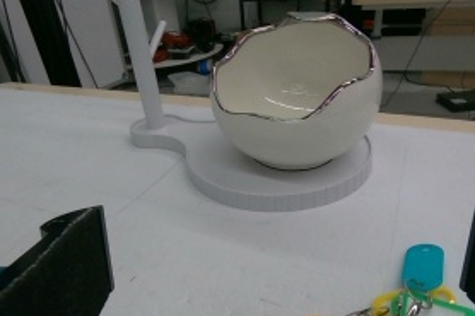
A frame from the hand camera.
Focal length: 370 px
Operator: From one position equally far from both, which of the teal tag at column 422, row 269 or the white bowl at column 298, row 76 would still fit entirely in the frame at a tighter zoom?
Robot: the teal tag
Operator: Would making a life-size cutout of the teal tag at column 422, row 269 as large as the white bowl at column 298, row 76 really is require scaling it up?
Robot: yes
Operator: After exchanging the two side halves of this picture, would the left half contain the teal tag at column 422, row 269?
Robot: yes
